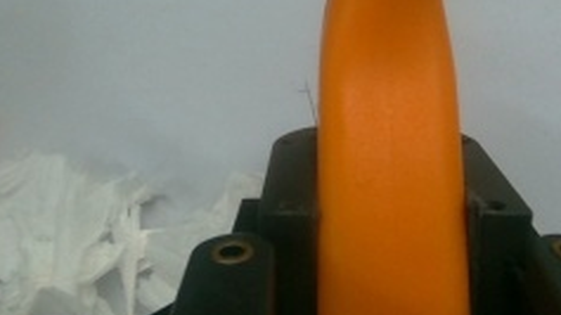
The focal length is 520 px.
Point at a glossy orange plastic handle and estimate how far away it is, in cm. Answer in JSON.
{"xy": [394, 278], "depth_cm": 7.5}
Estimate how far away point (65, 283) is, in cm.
18.9
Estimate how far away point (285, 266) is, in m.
0.08
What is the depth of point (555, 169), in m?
0.20
